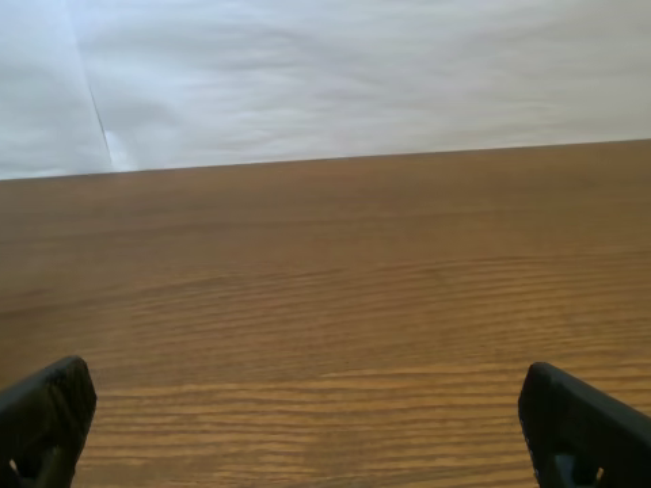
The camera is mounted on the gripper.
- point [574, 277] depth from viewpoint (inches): 16
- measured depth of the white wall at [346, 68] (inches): 23
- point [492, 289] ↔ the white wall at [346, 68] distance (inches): 14
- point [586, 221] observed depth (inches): 19
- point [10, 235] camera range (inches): 19
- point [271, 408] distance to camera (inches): 11
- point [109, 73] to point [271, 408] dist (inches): 19
